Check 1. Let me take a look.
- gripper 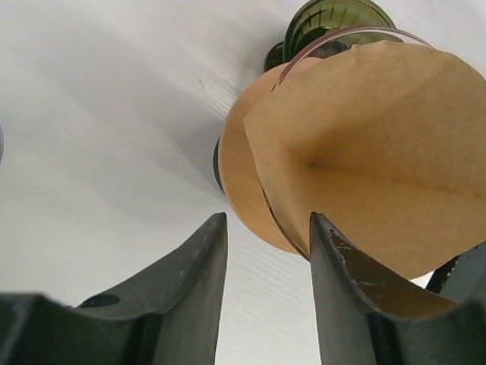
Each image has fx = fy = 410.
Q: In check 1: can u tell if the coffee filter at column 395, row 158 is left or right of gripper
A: right
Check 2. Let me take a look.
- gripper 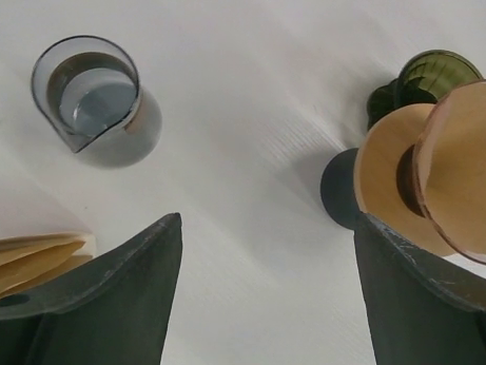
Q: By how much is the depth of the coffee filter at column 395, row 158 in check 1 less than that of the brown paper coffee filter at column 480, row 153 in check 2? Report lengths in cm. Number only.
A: 8.7
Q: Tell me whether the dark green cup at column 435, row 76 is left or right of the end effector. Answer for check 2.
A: right
